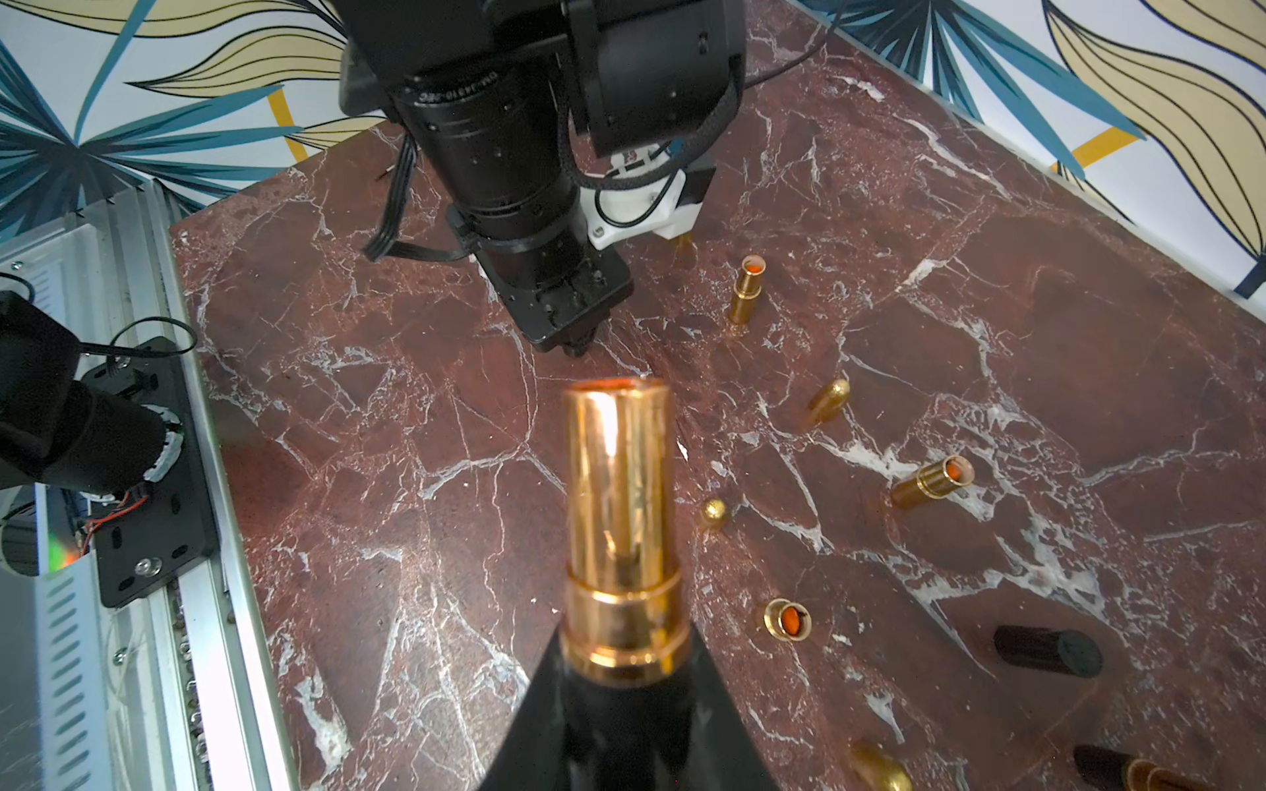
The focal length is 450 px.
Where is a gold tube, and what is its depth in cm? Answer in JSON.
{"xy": [951, 473], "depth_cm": 25.0}
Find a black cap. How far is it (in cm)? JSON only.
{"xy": [1044, 649], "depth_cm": 23.2}
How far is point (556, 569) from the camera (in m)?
0.30
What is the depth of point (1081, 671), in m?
0.22
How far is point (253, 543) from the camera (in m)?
0.32
